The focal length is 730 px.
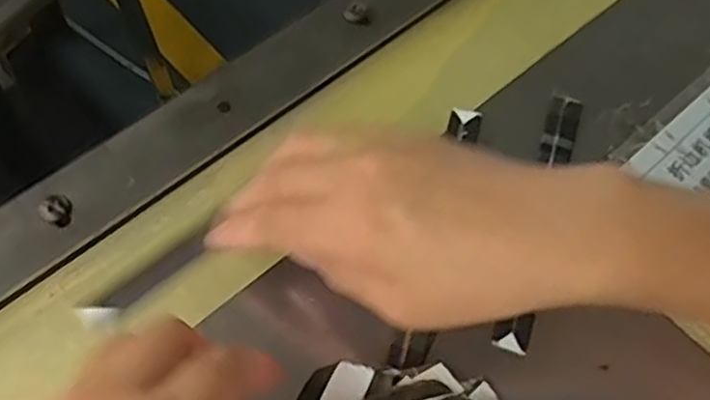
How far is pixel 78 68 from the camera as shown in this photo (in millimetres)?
1327

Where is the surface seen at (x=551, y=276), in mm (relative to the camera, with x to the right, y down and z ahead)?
(70, 28, 265)

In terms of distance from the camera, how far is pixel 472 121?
14.95 inches

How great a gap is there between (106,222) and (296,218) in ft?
0.331

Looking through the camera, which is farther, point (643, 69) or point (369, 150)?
point (643, 69)

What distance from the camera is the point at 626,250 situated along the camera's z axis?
0.861 ft

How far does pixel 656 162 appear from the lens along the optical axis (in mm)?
381

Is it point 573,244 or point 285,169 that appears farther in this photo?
point 285,169

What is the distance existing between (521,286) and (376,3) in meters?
0.194

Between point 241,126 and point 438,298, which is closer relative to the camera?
point 438,298

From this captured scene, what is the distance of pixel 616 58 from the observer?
41.6 centimetres

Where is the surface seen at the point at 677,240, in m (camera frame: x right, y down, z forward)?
(0.114, 0.014, 0.266)

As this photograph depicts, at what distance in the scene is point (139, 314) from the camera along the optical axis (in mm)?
315

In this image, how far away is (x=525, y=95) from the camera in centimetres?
39.6

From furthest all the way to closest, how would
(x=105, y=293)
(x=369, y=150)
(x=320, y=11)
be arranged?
(x=320, y=11), (x=105, y=293), (x=369, y=150)

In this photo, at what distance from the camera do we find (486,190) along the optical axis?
10.61 inches

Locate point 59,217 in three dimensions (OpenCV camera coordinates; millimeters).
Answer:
(-133, 8, 320)

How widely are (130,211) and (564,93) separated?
231 mm

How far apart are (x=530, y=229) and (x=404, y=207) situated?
0.148ft

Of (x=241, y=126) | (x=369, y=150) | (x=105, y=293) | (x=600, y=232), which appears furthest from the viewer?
(x=241, y=126)

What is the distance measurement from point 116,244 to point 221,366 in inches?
5.34

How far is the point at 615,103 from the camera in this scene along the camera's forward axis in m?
0.398
